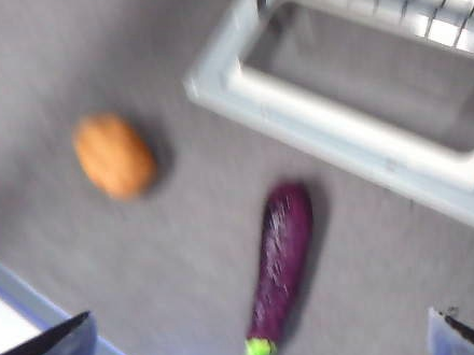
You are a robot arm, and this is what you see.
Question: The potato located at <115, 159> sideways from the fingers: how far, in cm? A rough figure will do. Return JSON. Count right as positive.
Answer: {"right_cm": -14}

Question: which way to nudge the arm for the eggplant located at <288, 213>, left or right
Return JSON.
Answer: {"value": "right"}

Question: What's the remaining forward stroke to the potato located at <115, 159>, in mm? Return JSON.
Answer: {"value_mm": 329}

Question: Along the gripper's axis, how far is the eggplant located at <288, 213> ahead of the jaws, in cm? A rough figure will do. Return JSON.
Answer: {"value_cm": 28}

